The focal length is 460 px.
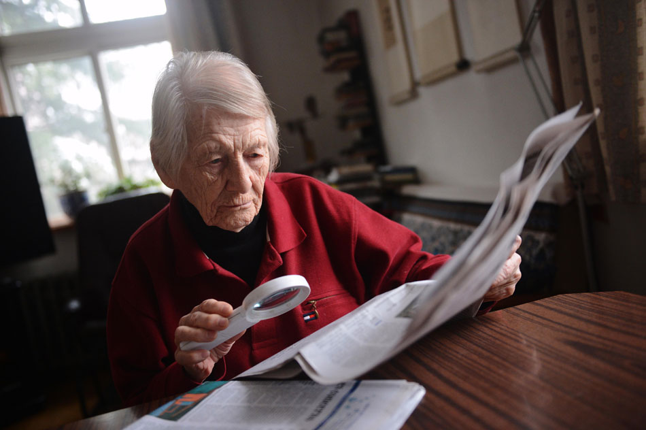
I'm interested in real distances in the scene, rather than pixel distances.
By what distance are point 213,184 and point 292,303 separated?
0.35 metres

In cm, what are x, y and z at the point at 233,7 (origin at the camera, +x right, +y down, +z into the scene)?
(-74, -172, 383)

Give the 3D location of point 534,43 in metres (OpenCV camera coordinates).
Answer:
(0.73, -0.59, 1.61)

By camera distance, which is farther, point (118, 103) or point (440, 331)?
point (118, 103)

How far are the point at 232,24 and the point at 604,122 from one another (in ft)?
10.4

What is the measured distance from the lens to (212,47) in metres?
3.74

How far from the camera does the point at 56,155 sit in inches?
146

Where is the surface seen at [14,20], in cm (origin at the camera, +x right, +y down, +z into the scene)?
(-239, -151, 360)

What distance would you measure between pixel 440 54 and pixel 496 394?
2.00 m

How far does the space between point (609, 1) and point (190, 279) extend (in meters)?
1.25

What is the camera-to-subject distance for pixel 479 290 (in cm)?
54

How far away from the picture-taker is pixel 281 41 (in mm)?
3977

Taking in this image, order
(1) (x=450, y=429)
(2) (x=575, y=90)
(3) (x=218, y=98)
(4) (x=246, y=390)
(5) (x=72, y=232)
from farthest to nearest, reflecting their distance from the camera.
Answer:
1. (5) (x=72, y=232)
2. (2) (x=575, y=90)
3. (3) (x=218, y=98)
4. (4) (x=246, y=390)
5. (1) (x=450, y=429)

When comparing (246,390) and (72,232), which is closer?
(246,390)

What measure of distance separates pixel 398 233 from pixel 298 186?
272 millimetres

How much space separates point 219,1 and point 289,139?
1.24m

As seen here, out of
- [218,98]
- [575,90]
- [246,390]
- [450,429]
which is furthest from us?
[575,90]

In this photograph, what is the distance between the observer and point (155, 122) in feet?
3.30

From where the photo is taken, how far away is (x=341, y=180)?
9.88 feet

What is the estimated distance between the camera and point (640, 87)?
1.19 meters

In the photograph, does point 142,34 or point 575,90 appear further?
point 142,34

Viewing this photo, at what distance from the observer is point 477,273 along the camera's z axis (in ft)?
1.60

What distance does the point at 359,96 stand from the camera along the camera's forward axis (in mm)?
3334
